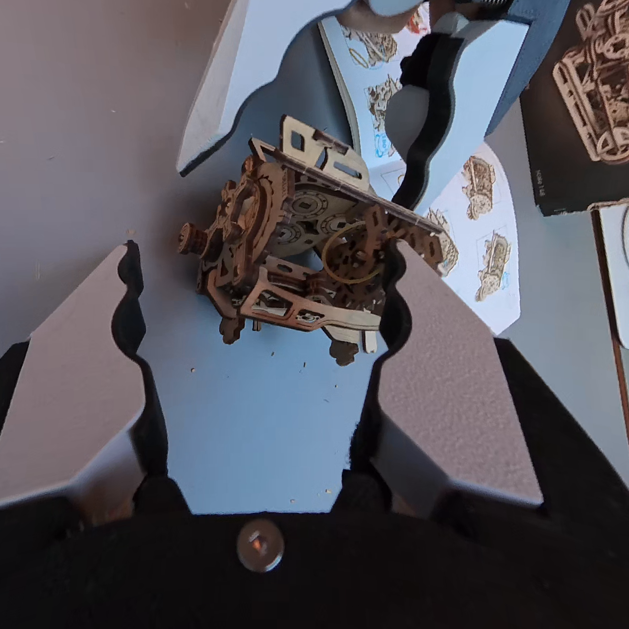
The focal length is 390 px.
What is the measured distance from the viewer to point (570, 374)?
1.364 ft

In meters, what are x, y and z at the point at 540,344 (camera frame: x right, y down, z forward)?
(0.195, 0.022, 0.380)

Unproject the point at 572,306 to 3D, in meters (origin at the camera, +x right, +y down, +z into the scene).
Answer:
(0.246, -0.012, 0.419)

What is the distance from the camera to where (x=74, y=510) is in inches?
2.37

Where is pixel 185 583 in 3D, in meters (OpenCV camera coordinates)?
(-0.016, 0.032, 0.049)

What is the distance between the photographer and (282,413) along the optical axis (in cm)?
21.1

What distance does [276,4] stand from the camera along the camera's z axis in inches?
4.41

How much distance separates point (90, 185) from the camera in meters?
0.146

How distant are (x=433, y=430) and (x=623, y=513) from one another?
0.027 meters

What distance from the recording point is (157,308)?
0.167 metres

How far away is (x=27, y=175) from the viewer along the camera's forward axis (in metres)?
0.132

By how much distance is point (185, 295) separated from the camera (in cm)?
17.5

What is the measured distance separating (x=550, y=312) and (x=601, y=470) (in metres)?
0.362

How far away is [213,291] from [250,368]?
0.065 metres

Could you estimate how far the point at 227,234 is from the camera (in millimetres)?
130
